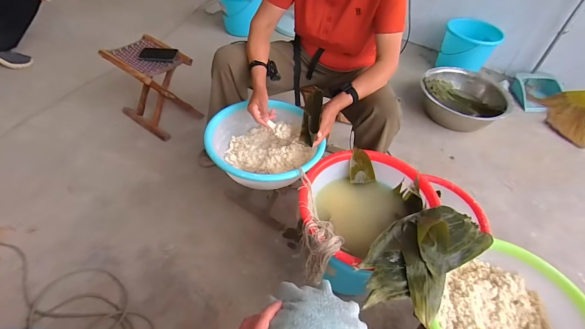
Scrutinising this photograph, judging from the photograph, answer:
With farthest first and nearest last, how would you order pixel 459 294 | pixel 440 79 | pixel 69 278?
pixel 440 79 > pixel 69 278 > pixel 459 294

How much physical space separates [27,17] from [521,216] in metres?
2.908

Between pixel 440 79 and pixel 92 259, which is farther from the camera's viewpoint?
pixel 440 79

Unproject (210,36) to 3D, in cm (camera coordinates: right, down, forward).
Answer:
(-69.9, -109.7, 257.3)

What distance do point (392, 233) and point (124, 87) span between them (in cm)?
158.9

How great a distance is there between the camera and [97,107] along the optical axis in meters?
1.602

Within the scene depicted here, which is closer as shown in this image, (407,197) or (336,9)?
(407,197)

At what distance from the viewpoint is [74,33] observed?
6.729 ft

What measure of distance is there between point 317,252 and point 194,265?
516 millimetres

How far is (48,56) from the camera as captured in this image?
197.2cm

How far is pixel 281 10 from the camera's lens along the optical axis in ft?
3.487

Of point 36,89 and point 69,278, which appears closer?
point 69,278

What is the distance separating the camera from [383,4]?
93.7cm

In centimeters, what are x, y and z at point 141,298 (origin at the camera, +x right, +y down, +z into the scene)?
(-46.4, 41.2, 92.6)

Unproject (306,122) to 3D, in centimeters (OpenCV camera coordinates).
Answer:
(4.3, -12.5, 88.9)

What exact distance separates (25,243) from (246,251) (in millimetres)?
782

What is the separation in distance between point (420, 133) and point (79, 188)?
62.43 inches

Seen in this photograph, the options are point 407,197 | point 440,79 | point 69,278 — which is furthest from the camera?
point 440,79

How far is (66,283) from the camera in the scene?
3.192ft

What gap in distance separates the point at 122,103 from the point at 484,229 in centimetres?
173.7

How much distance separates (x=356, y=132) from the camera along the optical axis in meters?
0.978

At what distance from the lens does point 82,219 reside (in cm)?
113.9

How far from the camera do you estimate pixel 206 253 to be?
106.5 cm
